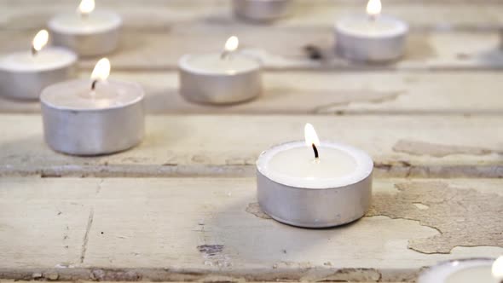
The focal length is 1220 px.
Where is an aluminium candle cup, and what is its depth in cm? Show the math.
Pixel: (315, 199)
Opposite edges: (257, 195), (371, 197)
Apparent size = √((371 - 257)² + (197 - 195)²) = 114 px
True size ≈ 3.7 cm
Distance from the camera = focal length · true size / apparent size = 1220 · 3.7 / 114 = 39.6 cm
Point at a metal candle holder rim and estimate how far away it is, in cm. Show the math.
Pixel: (315, 188)
Opposite edges: (255, 164), (372, 170)
Apparent size = √((372 - 255)² + (170 - 164)²) = 117 px
True size ≈ 3.9 cm
Distance from the camera = focal length · true size / apparent size = 1220 · 3.9 / 117 = 40.7 cm
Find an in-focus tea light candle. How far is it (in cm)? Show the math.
Pixel: (314, 182)
Opposite edges: (257, 180), (371, 184)
Apparent size = √((371 - 257)² + (184 - 180)²) = 114 px
True size ≈ 3.7 cm
Distance from the camera = focal length · true size / apparent size = 1220 · 3.7 / 114 = 39.6 cm
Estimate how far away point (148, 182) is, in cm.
43.4
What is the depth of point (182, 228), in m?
0.40
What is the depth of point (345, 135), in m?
0.47
